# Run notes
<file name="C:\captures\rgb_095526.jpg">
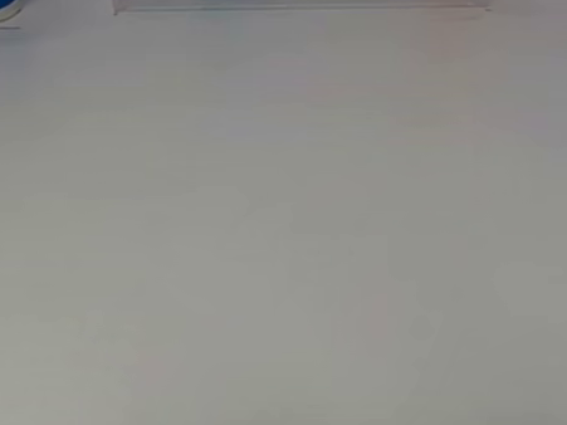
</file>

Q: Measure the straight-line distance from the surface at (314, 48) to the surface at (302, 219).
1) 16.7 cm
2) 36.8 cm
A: 1
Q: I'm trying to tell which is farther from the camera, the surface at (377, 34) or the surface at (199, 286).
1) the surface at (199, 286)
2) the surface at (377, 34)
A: 2
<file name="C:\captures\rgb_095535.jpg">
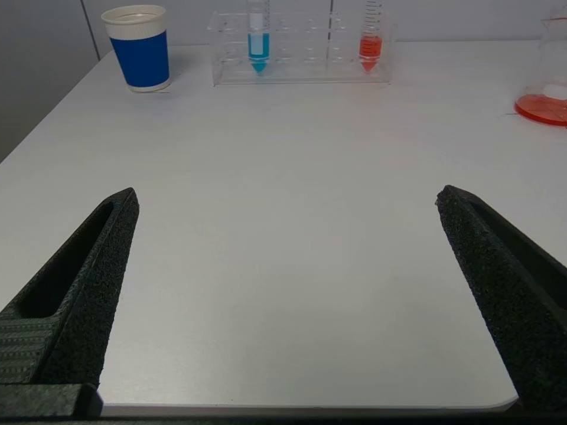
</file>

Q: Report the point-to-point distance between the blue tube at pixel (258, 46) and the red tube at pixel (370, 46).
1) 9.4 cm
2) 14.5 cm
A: 2
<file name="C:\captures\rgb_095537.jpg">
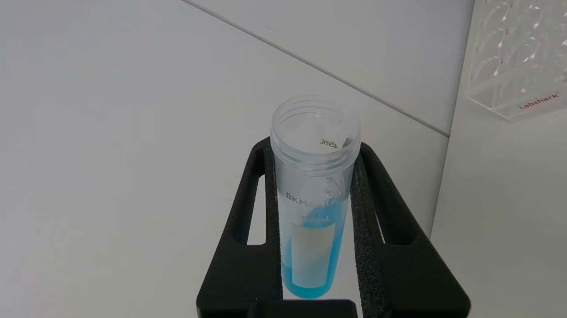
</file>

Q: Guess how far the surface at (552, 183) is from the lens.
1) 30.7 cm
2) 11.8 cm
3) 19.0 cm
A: 1
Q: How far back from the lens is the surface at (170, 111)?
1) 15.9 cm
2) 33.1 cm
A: 2
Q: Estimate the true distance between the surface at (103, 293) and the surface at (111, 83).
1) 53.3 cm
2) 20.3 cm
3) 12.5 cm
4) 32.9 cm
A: 2
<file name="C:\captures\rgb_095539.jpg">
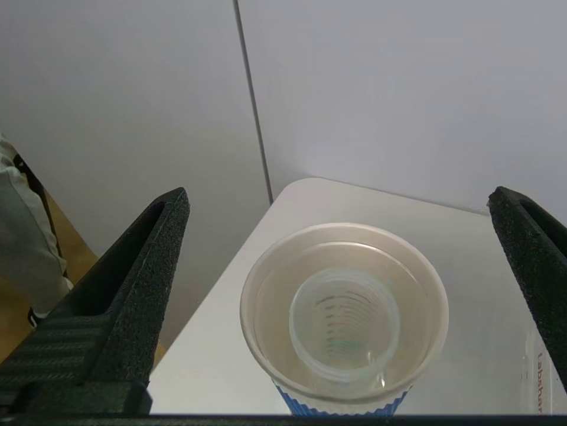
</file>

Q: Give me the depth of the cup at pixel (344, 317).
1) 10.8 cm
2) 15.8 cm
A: 2
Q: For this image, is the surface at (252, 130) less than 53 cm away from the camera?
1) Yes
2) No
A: 1
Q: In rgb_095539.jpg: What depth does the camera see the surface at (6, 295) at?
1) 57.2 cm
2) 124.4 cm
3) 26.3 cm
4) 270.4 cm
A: 2
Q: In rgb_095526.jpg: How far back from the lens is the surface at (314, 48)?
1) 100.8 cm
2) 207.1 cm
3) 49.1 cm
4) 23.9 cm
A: 3
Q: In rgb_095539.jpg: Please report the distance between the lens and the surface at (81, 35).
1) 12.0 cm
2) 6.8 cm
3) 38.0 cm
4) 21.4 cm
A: 3
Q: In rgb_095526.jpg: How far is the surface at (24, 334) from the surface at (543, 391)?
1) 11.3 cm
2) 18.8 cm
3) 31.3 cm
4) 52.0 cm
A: 2
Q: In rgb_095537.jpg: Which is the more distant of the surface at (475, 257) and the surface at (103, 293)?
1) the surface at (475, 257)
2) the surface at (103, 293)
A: 1
